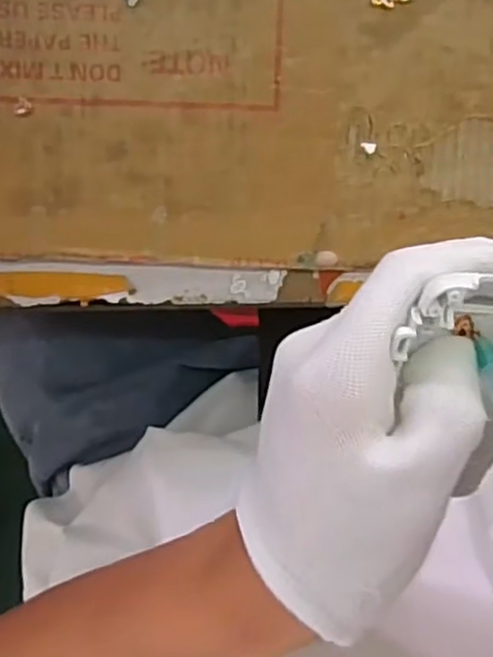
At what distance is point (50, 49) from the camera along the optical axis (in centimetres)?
33.4

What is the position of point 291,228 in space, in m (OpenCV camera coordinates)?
(0.023, -0.054, 0.360)

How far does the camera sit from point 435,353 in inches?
8.66

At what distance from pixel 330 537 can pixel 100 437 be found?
30.1 centimetres

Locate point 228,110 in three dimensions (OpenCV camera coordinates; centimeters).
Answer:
(-0.9, -11.3, 34.5)

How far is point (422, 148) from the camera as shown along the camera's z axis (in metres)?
0.35

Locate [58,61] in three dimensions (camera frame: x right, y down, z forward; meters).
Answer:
(-0.096, -0.137, 0.337)

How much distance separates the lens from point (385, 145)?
0.35 meters

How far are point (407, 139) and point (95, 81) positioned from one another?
164 mm

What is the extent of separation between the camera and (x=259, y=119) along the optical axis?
0.35 m

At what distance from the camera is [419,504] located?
0.21m

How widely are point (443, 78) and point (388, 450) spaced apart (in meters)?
0.22

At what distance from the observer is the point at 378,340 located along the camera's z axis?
0.668ft

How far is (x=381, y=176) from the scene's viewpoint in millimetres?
355

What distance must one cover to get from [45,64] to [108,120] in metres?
0.04

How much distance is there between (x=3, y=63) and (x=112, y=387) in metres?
0.22

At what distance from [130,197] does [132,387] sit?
15.5 centimetres

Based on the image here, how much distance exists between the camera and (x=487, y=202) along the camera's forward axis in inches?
14.11
